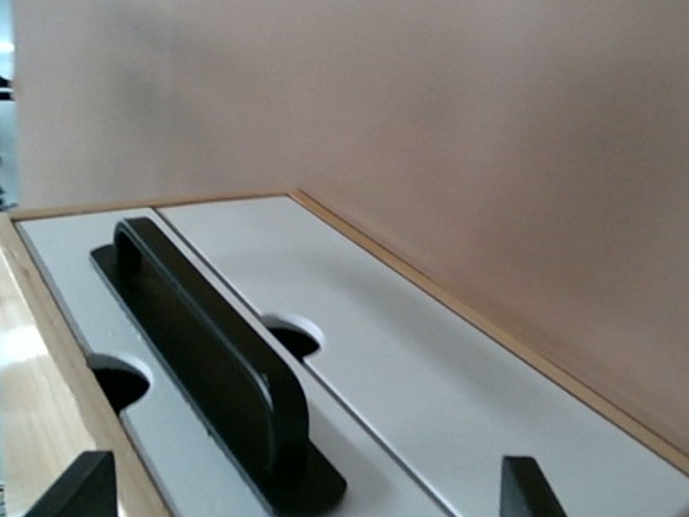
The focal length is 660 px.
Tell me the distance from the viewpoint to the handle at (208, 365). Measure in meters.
The depth is 0.255 m.
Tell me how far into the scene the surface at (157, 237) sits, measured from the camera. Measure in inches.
About 11.7 in.
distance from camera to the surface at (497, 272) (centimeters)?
It's 33.7 cm away.
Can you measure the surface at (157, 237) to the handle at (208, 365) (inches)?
Somewhere around 2.9 in.
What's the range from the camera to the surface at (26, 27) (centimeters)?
Approximately 113.7 cm.
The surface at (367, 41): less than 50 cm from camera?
Yes.
